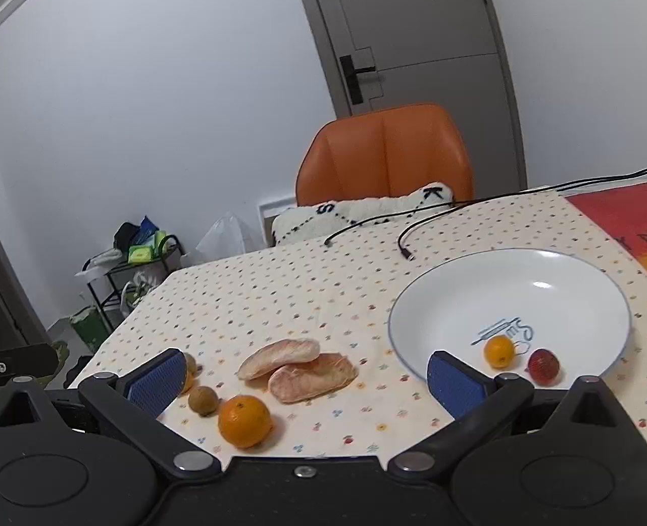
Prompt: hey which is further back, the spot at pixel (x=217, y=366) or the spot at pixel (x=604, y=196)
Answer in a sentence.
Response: The spot at pixel (x=604, y=196), it's more distant.

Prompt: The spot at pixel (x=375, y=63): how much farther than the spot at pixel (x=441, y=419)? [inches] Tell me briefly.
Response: 51.8 in behind.

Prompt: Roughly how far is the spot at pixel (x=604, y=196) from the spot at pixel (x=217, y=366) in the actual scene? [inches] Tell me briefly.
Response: 24.5 in

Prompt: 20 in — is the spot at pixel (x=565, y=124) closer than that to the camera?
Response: No.

